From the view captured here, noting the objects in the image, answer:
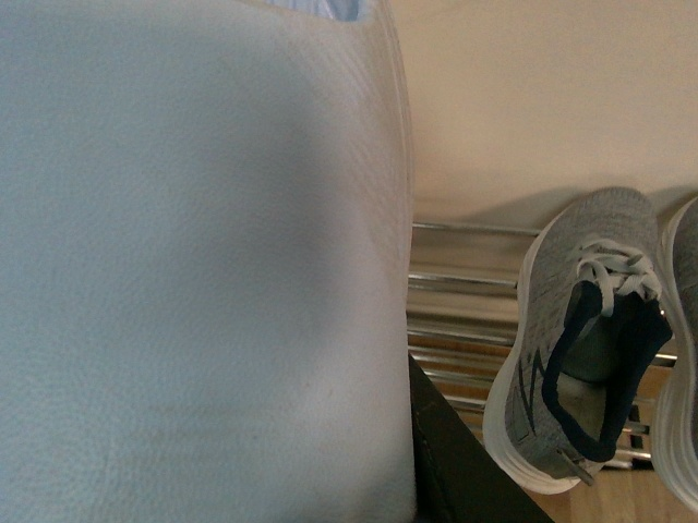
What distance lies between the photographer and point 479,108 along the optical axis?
1.126ft

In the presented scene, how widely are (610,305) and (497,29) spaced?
20.2 centimetres

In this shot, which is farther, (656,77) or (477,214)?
(477,214)

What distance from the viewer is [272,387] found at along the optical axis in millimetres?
63

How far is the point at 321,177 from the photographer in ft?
0.23

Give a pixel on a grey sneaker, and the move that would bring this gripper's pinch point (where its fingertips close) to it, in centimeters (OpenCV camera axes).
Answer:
[577,350], offset (15.0, 3.6, 19.8)

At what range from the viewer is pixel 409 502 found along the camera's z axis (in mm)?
69

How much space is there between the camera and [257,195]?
66 millimetres

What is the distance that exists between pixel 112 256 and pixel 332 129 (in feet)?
0.12

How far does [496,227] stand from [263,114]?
423 mm

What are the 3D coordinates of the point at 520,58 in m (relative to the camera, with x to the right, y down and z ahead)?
(0.119, -0.145, 0.300)

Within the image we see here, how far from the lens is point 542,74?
12.12 inches

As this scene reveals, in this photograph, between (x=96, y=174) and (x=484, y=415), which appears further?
(x=484, y=415)

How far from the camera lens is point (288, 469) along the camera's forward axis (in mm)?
61

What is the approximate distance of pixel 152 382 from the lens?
59 mm

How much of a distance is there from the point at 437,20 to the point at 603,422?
0.28 metres

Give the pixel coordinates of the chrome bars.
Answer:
(458,283)

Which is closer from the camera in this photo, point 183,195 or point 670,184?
point 183,195

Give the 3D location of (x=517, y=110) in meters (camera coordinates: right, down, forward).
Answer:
(0.132, -0.123, 0.340)

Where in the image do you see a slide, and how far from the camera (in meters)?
[197,262], 0.063 meters
